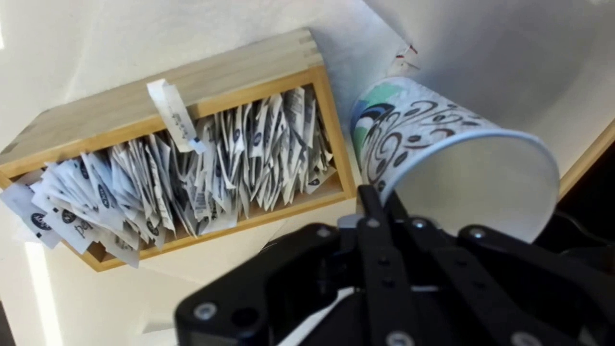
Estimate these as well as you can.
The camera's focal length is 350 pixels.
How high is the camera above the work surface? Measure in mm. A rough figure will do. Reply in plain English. The camera is at 219 mm.
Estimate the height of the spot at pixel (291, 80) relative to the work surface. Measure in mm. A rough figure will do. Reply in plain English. It's 62 mm up.
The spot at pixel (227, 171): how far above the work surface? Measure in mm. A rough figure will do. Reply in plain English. Its height is 65 mm.
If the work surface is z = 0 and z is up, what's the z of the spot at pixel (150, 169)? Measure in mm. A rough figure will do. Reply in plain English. It's 64 mm up.
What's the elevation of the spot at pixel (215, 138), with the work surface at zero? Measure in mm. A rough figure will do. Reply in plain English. It's 61 mm up.
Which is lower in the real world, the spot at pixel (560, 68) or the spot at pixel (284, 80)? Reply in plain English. The spot at pixel (560, 68) is lower.
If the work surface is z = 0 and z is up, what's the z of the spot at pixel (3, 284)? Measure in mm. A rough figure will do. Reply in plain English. It's 0 mm up.
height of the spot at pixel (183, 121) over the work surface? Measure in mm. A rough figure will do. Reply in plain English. Its height is 68 mm.
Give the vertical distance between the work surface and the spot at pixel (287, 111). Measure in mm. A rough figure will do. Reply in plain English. It's 58 mm up.
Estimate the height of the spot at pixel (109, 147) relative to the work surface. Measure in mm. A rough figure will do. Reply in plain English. Its height is 58 mm.
